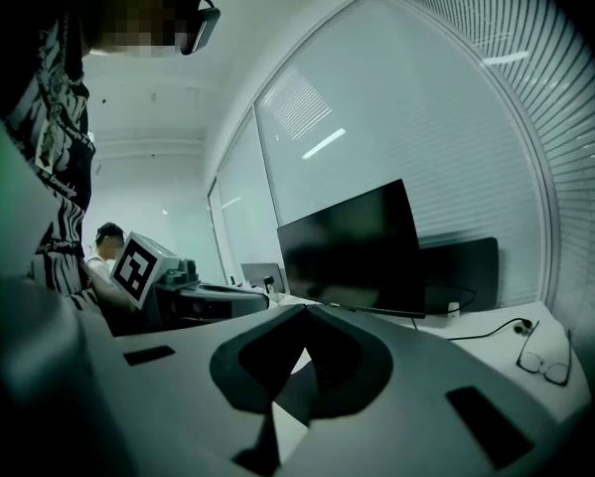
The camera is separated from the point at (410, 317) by 321 mm.
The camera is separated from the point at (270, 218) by 1132 mm.
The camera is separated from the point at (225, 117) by 1641 mm.
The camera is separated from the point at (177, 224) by 2561 mm.
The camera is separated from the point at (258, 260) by 1437 mm.
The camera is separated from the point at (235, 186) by 1608 mm.
